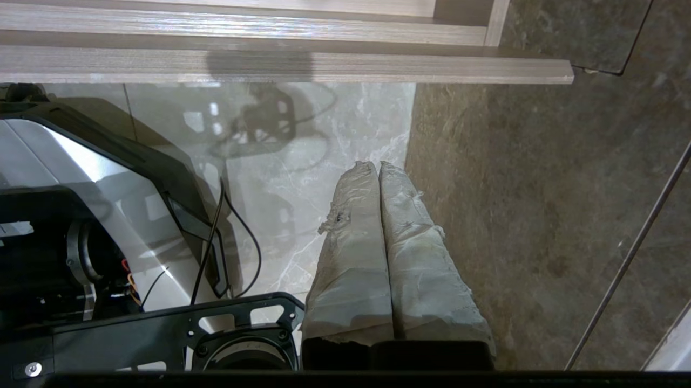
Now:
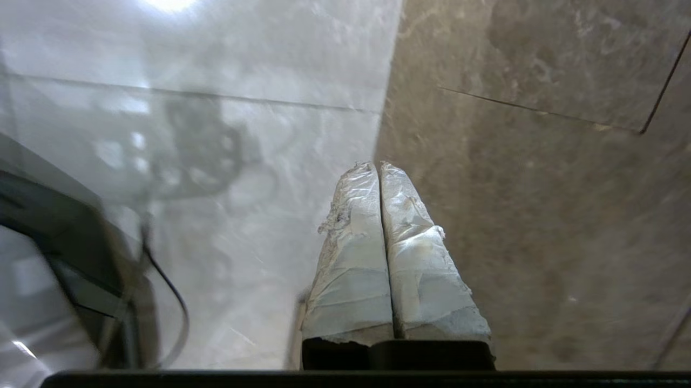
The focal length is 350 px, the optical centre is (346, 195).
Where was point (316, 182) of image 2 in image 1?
[360, 138]
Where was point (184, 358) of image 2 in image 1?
[262, 287]
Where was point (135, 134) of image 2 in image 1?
[211, 104]
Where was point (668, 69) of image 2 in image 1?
[641, 14]
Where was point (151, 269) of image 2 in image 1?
[230, 213]
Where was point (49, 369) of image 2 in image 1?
[170, 275]
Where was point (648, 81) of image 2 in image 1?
[625, 26]
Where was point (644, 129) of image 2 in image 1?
[622, 70]
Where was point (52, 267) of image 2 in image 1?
[165, 202]
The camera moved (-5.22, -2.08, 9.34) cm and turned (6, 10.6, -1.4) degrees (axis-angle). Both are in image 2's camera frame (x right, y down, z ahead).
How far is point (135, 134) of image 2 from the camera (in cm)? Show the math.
Match in image 1: (211, 104)
Lens distortion: small
Without the rotation = (211, 104) rotated by (-6, -10.6, 1.4) degrees = (136, 131)
Disparity in y = 131 - 134 = -3 px, too small to triangulate
Depth: about 50.7 cm
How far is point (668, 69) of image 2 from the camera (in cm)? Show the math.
Match in image 1: (641, 14)
Lens distortion: small
Without the rotation = (641, 14) rotated by (-6, -10.6, 1.4) degrees = (538, 82)
Disparity in x = 538 - 668 = -130 px
Pixels from centre = 538 - 346 = 192 px
Depth = (focal length * move right - pixels from centre * move ahead) / disparity = (350 * (-5.22) - 192 * 9.34) / (-130) = (-1827 - 1793.28) / (-130) = -3620.28 / (-130) = 27.8 cm
